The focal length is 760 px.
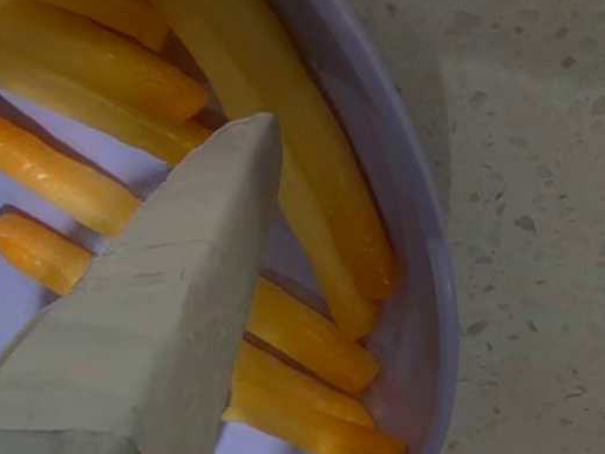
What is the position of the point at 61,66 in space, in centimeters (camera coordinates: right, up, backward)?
(-4.4, 3.1, -15.4)

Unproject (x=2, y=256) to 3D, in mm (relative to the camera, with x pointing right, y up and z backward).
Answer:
(-66, -6, -192)

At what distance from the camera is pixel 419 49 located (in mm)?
135

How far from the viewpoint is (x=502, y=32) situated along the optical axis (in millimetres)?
127

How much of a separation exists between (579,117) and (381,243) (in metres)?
0.046

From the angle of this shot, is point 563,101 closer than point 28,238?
Yes

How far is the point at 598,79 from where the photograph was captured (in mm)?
124

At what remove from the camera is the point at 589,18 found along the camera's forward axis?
0.392ft

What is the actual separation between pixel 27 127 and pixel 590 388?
13.3 cm

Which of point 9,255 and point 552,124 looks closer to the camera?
point 552,124

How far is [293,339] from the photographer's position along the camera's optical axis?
6.42 inches

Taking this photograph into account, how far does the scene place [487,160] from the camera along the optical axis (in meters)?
0.139

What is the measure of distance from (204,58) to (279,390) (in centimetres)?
7.2

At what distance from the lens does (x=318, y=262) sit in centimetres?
15.4

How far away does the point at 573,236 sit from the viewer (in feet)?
0.458

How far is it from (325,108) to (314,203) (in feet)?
0.060

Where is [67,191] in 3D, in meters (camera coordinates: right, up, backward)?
(-0.047, 0.008, -0.172)

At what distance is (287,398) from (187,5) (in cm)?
8.3

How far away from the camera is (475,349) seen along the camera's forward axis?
161 mm
